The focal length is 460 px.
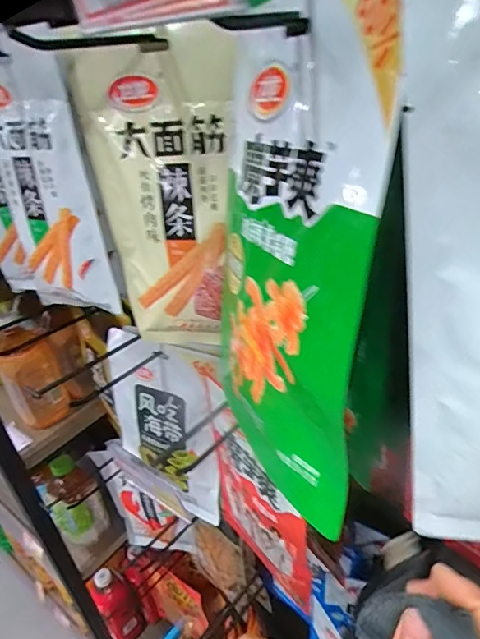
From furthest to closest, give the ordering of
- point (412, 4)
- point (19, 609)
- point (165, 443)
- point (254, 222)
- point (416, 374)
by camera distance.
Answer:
point (19, 609) > point (165, 443) > point (254, 222) > point (416, 374) > point (412, 4)

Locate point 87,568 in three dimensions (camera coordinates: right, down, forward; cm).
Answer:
(-30.8, 50.4, 92.7)

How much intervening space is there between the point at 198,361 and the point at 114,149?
26.9 cm

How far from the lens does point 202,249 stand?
36.5 cm

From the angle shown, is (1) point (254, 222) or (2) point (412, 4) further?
(1) point (254, 222)

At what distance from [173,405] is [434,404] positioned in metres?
0.42

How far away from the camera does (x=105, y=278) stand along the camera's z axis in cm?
41.8

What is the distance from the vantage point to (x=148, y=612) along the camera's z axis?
122.8 cm

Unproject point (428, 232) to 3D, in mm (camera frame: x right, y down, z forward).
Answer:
(71, -33, 173)

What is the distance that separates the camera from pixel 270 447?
0.916 feet

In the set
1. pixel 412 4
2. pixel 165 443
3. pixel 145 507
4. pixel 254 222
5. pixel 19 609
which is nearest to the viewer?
pixel 412 4

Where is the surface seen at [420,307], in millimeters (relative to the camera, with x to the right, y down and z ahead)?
(74, -5, 189)

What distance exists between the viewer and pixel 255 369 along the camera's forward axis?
10.83 inches

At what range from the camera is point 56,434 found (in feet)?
2.61

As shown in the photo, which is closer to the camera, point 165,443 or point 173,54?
point 173,54

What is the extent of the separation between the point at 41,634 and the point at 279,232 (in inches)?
74.67

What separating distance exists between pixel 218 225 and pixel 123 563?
3.724ft

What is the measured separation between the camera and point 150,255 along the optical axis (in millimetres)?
391

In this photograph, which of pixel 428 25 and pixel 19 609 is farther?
pixel 19 609

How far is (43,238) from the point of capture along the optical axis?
417 millimetres

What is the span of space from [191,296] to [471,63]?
0.28m

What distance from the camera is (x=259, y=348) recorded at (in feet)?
0.87

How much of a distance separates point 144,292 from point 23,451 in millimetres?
505
